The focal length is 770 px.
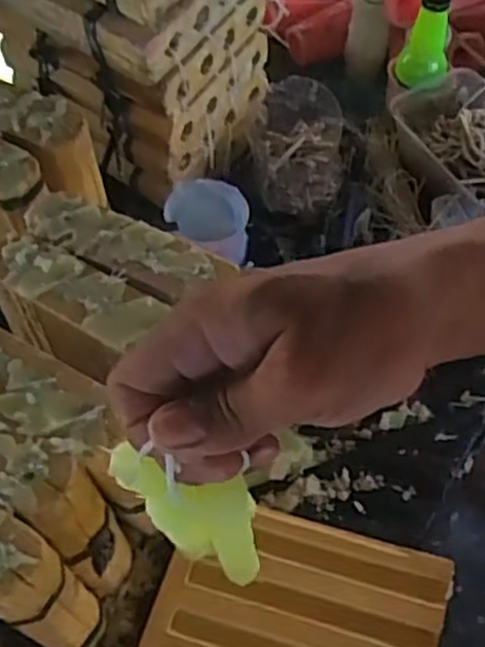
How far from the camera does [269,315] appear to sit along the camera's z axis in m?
0.27

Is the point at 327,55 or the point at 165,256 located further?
the point at 327,55

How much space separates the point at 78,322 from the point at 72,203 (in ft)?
0.33

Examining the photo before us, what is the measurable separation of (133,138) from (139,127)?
25 millimetres

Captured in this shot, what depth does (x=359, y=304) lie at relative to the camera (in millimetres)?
265

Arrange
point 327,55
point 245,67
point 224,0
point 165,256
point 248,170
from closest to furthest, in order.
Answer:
point 165,256, point 224,0, point 245,67, point 248,170, point 327,55

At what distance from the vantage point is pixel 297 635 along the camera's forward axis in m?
0.58

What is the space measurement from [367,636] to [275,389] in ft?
1.29

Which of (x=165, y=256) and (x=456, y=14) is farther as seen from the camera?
(x=456, y=14)

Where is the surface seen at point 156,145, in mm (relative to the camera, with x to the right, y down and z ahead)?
(-83, -175, 763)

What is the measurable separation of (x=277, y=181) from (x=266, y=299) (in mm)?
513

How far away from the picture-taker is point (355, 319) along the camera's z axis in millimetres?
263

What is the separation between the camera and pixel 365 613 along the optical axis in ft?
1.92

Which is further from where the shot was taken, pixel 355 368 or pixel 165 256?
pixel 165 256

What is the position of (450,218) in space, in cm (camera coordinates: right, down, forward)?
(20.9, -10.5, 75.0)

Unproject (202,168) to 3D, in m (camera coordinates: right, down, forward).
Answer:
(-0.039, -0.159, 0.791)

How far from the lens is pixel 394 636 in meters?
0.58

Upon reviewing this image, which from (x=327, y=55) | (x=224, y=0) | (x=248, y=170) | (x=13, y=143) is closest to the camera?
(x=13, y=143)

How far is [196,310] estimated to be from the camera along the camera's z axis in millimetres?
276

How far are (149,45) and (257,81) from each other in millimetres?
190

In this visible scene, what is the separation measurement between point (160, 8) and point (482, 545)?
3.742 feet

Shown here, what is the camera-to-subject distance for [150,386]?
0.29m

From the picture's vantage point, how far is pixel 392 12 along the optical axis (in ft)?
2.91
